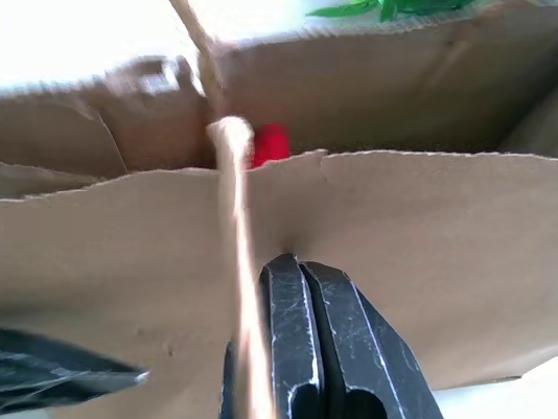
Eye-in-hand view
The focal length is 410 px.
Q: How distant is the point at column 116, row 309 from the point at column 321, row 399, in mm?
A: That's roughly 67 mm.
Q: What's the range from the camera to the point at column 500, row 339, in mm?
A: 159 mm, roughly.
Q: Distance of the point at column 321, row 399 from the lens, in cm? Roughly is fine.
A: Approximately 6 cm.
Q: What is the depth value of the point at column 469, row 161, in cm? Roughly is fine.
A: The depth is 9 cm.
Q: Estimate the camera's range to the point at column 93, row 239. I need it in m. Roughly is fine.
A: Close to 0.09 m.
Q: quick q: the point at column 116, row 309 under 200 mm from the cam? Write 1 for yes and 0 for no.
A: 1
